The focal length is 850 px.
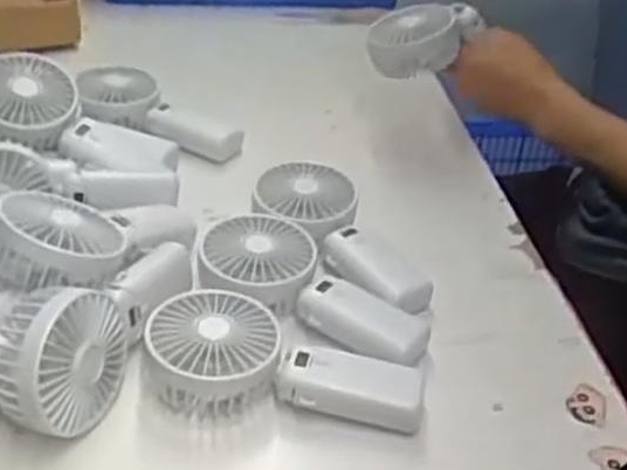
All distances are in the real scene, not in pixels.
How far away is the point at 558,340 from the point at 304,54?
69.3 cm

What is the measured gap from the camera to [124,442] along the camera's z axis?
535mm

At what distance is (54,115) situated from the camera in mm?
751

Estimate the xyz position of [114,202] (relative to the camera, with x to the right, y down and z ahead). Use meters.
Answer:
(-0.164, -0.026, 0.705)

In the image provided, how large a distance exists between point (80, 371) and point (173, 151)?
31.9 centimetres

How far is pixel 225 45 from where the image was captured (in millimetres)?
1181

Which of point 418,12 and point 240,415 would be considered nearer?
point 240,415

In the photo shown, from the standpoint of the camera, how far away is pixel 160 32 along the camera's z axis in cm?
115.2

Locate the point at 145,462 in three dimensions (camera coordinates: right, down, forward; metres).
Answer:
(-0.104, 0.141, 0.529)

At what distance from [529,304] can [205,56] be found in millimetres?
692

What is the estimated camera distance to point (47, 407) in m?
0.491

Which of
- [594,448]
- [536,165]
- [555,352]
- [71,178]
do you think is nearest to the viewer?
[594,448]

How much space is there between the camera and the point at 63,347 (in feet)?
1.649

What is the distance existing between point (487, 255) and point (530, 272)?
41mm

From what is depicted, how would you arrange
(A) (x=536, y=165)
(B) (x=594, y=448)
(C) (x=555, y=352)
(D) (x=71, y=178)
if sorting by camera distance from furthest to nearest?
(A) (x=536, y=165), (D) (x=71, y=178), (C) (x=555, y=352), (B) (x=594, y=448)

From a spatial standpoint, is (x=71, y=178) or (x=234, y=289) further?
(x=71, y=178)

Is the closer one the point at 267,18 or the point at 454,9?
the point at 454,9

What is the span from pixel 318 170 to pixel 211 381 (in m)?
0.254

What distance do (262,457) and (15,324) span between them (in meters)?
0.169

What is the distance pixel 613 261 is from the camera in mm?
926

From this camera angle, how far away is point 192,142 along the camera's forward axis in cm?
79.5

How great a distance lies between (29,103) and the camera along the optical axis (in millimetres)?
739

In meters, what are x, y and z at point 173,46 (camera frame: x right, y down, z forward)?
(-0.192, -0.259, 1.173)
